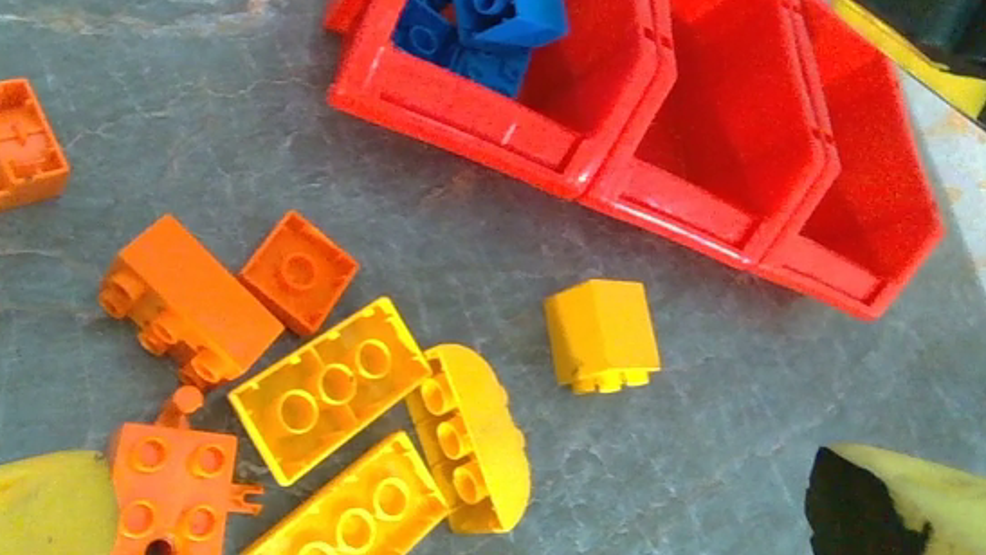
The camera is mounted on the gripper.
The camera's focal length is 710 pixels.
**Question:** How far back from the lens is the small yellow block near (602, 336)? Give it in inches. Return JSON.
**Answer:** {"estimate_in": 11.3}

